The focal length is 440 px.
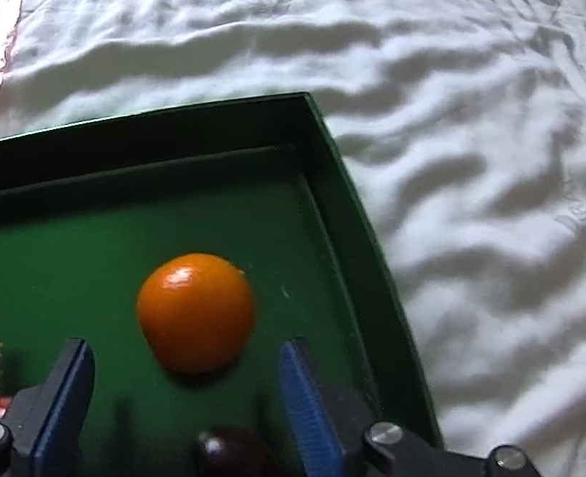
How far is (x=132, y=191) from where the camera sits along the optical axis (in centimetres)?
18.4

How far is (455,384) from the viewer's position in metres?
0.16

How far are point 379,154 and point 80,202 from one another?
0.459 ft

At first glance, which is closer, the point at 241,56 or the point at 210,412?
the point at 210,412

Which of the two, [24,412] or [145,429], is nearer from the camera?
[24,412]

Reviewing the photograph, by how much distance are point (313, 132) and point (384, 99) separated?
65mm

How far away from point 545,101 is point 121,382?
0.913 feet

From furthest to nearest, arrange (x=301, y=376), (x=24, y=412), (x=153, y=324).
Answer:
(x=153, y=324), (x=301, y=376), (x=24, y=412)

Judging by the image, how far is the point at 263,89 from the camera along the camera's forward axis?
8.72 inches

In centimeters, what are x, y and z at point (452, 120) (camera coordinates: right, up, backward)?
(8.8, 6.1, -22.3)

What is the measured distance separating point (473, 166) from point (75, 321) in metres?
0.20

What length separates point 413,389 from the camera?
0.14 meters

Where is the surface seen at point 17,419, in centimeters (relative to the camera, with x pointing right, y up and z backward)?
(-5.4, -3.8, -7.3)

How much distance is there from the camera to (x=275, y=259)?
181 mm

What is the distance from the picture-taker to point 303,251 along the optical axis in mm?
185

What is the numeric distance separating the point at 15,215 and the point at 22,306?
45 mm

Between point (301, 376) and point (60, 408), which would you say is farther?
point (301, 376)

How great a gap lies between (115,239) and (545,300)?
19.2cm

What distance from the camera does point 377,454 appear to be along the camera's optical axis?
0.259 ft

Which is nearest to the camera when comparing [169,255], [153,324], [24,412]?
[24,412]

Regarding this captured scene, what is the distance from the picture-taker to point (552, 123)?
229mm

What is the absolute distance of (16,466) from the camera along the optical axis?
0.202 feet

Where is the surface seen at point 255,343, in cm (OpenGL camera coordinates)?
(-1.3, -3.9, -16.2)
